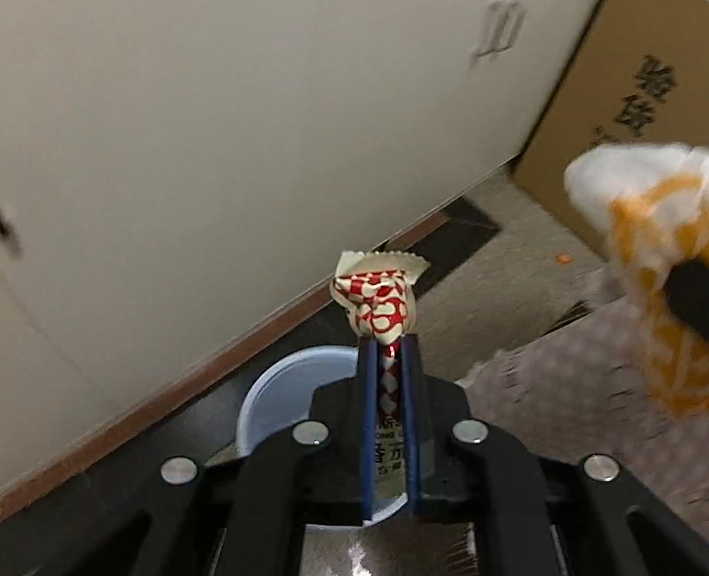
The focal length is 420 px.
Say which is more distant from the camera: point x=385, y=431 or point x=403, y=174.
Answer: point x=403, y=174
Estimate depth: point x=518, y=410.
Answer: 0.421 m
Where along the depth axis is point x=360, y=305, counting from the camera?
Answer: 0.130 m
